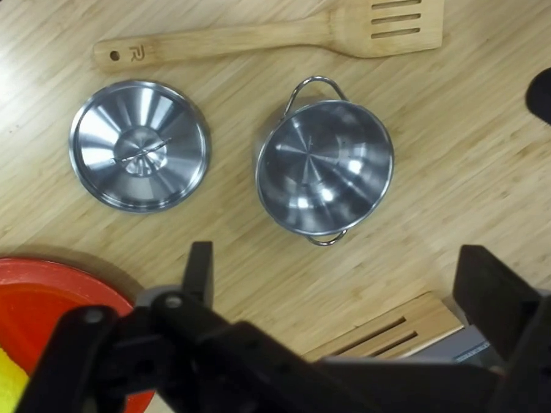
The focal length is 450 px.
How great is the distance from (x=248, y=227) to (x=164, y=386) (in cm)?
33.6

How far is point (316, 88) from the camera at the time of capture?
0.40 meters

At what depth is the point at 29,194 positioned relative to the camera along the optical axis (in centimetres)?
38.7

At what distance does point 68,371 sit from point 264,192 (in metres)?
0.30

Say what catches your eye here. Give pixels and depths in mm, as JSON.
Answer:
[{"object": "metal lid", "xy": [101, 144], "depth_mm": 376}, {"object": "slotted wooden spatula", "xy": [242, 38], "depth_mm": 363}]

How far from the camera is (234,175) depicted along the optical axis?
1.384 ft

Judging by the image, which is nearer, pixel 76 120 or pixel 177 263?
pixel 76 120

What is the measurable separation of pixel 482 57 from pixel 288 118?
20.7cm

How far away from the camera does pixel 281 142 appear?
378 mm

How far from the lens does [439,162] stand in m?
0.46

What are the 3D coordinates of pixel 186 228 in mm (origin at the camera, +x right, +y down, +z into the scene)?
(-87, 22, 434)

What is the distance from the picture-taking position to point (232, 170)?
0.42m

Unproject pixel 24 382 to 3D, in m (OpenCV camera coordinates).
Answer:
(-0.252, 0.176, 0.439)

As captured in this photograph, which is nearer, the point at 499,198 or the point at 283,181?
the point at 283,181

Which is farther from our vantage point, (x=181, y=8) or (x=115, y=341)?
(x=181, y=8)

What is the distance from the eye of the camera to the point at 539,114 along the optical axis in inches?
18.16

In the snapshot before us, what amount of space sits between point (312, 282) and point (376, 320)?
0.10 m

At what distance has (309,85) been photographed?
0.40 metres
